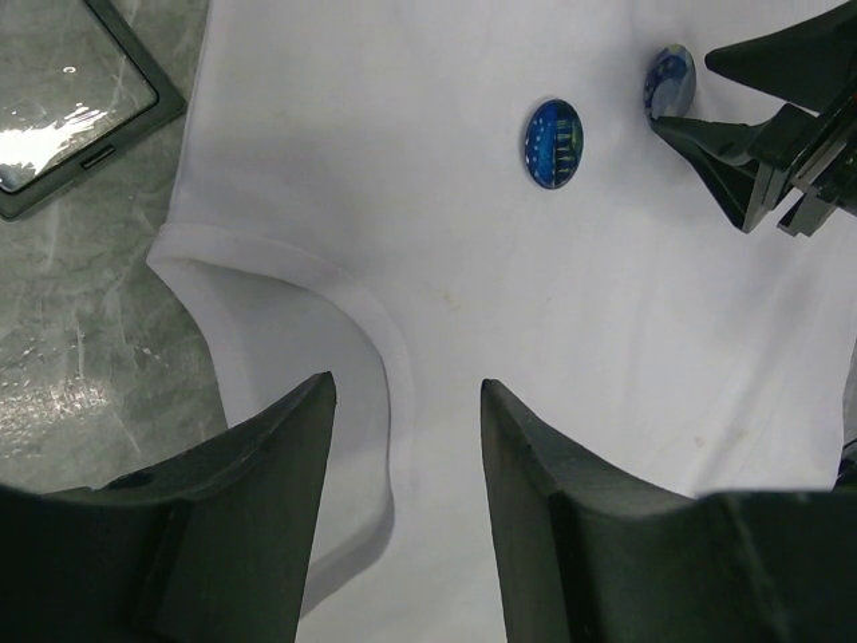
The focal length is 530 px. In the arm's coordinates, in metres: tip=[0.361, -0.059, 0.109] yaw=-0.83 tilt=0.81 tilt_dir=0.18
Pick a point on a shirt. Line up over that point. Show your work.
Shirt: at (442, 335)
Going straight down, the gripper lands at: (309, 322)
Offset right in the image ≈ 0.068 m
Offset up in the image ≈ -0.013 m
Image right, in the arm's axes = (cos(yaw), sin(yaw)) = (cos(-0.83), sin(-0.83)) = (0.675, -0.738)
Image up, in the arm's axes = (-sin(yaw), cos(yaw)) = (0.738, 0.675)
Move = offset right × image right + offset up × image up = 0.068 × (0.675, -0.738) + (-0.013) × (0.738, 0.675) = (0.036, -0.059) m
Goal = tip + move = (0.361, -0.059) + (0.036, -0.059) = (0.397, -0.118) m
Length of the move = √(0.036² + (-0.059)²) = 0.069 m
Lined up to begin with (within 0.02 m)? 0.069 ≥ 0.02, so no
